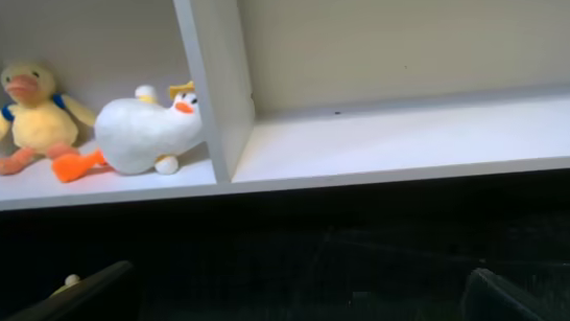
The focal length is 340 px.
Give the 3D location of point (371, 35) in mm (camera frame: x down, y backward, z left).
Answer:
(-161, -437, -111)

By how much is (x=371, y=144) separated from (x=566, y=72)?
0.322 metres

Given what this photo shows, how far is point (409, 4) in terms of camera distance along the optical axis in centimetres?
42.0

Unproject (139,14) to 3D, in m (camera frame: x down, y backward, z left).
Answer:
(-0.178, -0.427, 0.177)

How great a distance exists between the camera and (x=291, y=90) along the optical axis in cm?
47.1

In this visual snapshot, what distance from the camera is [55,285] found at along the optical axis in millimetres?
355

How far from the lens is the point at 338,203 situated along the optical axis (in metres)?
0.408

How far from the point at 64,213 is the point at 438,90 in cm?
54.4

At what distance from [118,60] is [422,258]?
1.411ft

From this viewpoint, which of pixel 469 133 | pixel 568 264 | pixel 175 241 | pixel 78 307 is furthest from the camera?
pixel 175 241

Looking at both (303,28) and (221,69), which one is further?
(303,28)

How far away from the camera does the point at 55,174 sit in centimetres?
36.6

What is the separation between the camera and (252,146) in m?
0.385

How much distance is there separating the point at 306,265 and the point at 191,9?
24.4 cm

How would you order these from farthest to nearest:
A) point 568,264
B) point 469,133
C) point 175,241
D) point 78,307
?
point 175,241, point 469,133, point 568,264, point 78,307

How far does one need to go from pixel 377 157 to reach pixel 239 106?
16.2 centimetres

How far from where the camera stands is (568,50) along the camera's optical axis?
1.413ft

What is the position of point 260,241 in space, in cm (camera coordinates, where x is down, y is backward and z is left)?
(8.7, -37.0, 2.6)

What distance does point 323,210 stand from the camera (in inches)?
15.76

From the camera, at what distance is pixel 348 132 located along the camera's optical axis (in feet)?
1.281

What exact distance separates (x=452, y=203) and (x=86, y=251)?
1.386 feet

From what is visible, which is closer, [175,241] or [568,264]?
[568,264]

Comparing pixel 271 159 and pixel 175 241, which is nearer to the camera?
pixel 271 159
